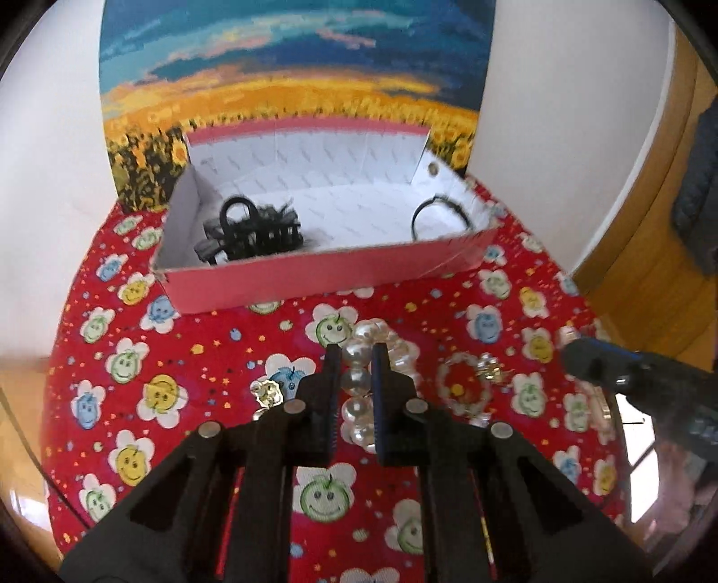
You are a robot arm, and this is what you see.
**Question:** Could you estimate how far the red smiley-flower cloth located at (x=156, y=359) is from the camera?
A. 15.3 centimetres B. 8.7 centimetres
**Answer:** A

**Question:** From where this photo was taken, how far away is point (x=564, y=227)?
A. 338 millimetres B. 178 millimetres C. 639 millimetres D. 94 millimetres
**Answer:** C

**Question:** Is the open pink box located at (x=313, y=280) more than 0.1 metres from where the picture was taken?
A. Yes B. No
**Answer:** A

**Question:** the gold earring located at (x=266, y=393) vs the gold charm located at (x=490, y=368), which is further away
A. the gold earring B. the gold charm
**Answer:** B

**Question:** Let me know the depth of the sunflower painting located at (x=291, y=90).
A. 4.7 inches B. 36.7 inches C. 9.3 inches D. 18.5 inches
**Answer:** C

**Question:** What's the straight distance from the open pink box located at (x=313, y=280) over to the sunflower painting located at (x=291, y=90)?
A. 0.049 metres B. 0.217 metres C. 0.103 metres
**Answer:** B

